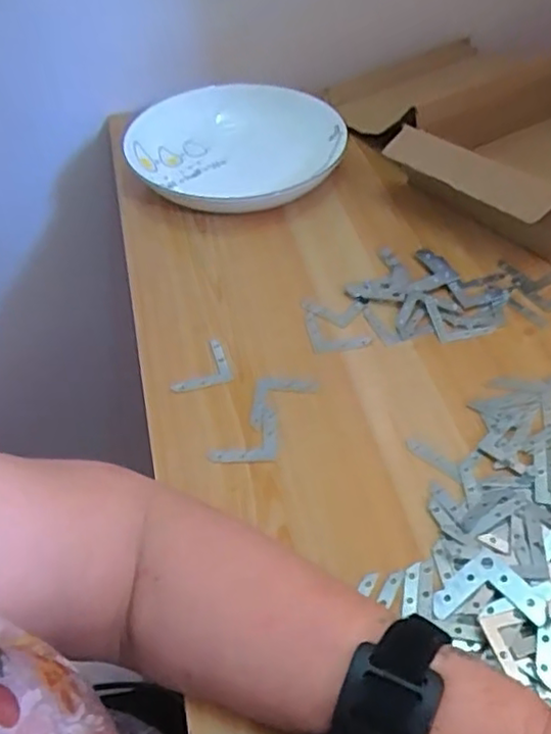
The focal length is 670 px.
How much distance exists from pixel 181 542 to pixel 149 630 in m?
0.04

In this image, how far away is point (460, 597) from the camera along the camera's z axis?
342 mm

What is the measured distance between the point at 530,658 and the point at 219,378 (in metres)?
0.26

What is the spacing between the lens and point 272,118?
67.3 cm

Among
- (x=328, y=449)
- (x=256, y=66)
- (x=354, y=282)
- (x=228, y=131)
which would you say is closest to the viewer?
(x=328, y=449)

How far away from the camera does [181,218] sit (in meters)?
0.57

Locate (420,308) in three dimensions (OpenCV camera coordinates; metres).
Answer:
(0.110, -0.044, 0.509)

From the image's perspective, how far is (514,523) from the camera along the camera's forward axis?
372 mm

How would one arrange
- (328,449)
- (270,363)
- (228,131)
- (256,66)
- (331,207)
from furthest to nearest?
1. (256,66)
2. (228,131)
3. (331,207)
4. (270,363)
5. (328,449)

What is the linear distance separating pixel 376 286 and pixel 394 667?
32.7 centimetres

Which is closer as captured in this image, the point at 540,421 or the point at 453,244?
the point at 540,421

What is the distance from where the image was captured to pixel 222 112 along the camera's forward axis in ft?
2.30

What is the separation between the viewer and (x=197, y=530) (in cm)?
30.2

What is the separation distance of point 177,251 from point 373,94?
1.330ft

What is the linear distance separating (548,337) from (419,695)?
0.31 meters

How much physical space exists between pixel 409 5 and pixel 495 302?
0.47 m

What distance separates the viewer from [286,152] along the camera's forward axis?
26.95 inches

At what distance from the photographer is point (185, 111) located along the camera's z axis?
740 mm

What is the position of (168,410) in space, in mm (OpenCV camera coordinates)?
(-70, 29, 439)

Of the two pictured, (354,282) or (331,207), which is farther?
(331,207)

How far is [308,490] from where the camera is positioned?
39.4 cm

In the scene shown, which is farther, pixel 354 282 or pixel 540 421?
pixel 354 282

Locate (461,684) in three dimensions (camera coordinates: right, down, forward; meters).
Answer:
(0.071, 0.121, 0.249)
